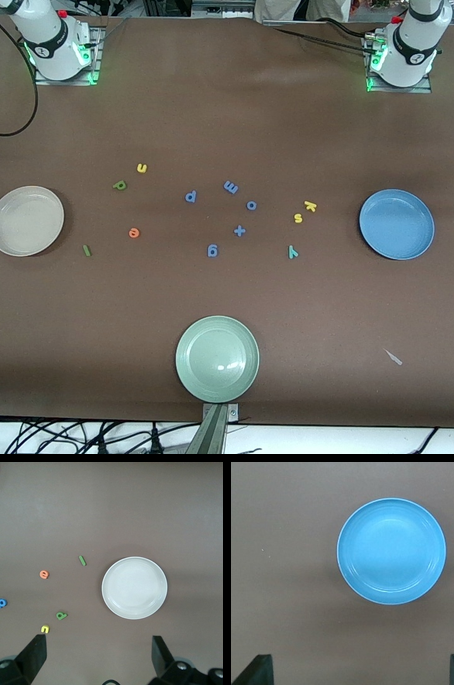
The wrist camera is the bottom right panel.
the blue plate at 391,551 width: 19.8 cm.
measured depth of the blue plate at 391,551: 56.3 cm.
